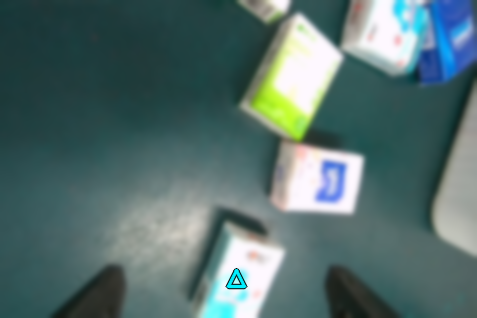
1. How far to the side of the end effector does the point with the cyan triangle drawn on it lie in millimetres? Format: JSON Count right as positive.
{"right_mm": 7}
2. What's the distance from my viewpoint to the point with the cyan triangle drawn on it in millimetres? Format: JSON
{"estimate_mm": 176}
